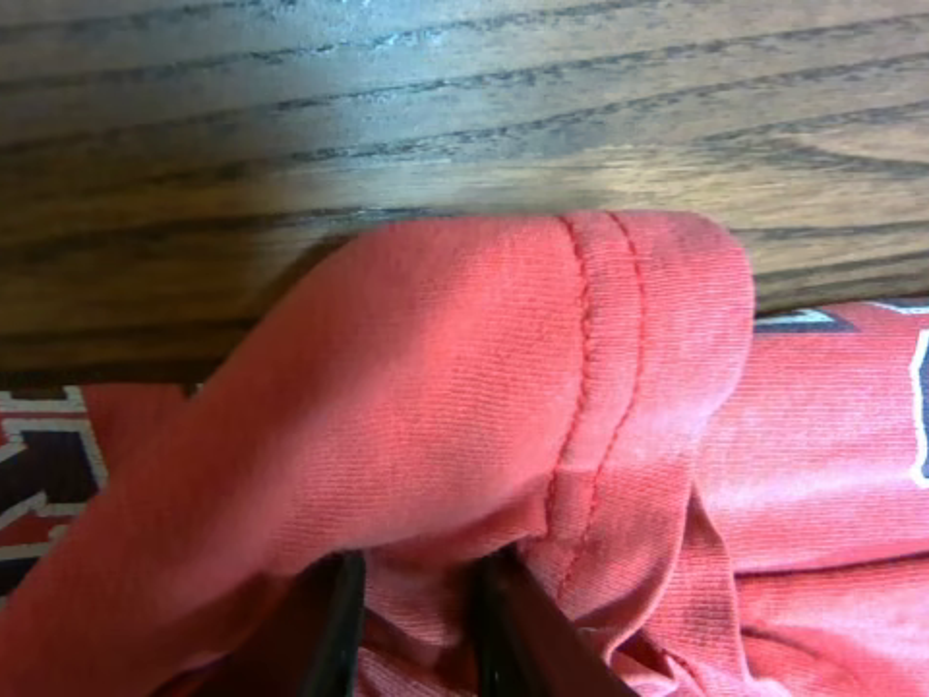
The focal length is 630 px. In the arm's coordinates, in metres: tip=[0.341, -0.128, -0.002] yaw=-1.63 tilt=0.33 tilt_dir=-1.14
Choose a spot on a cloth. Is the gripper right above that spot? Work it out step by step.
Cloth: pixel (511, 384)
Where the gripper would land: (415, 572)
Gap right in the picture ≈ 0.011 m
Gap up in the picture ≈ 0.032 m
Picture right, in the arm's axes = (cos(yaw), sin(yaw)) = (cos(-1.63), sin(-1.63)) = (-0.059, -0.998)
Picture up, in the arm's axes = (-sin(yaw), cos(yaw)) = (0.998, -0.059)
Move = gap right * picture right + gap up * picture up = 0.011 * (-0.059, -0.998) + 0.032 * (0.998, -0.059) = (0.031, -0.013) m
Target = tip + move = (0.341, -0.128) + (0.031, -0.013) = (0.372, -0.141) m
Length of the move = sqrt(0.031^2 + (-0.013)^2) = 0.034 m
Lined up (within 0.02 m)? 0.034 >= 0.02, so no
